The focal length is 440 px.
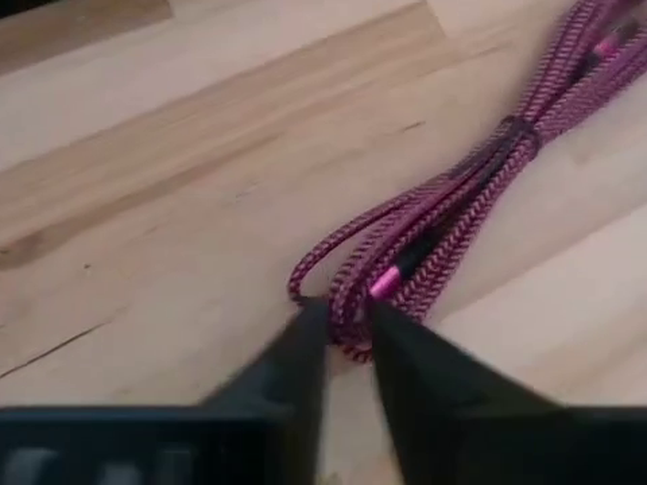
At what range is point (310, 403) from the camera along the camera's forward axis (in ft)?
0.214

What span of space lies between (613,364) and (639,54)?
0.092 metres

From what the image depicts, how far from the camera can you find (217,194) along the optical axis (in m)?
0.118

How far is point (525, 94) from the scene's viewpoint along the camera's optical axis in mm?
129

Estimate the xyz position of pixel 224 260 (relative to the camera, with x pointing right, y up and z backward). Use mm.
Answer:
(-27, -5, -116)

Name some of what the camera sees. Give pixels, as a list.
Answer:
- magenta cable [468, 189]

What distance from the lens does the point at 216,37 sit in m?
0.124

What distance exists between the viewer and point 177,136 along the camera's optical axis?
11.9 centimetres

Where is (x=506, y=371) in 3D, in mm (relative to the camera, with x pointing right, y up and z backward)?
(51, -36, -123)

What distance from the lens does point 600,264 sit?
5.22 inches

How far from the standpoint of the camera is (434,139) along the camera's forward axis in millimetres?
130

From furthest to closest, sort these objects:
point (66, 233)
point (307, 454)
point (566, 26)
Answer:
point (566, 26) → point (66, 233) → point (307, 454)

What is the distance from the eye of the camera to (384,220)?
11.7 cm

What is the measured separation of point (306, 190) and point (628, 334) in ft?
0.343

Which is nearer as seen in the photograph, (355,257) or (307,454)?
(307,454)

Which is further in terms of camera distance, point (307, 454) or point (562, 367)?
point (562, 367)

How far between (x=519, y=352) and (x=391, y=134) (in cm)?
7.2

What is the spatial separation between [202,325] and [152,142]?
0.169 feet
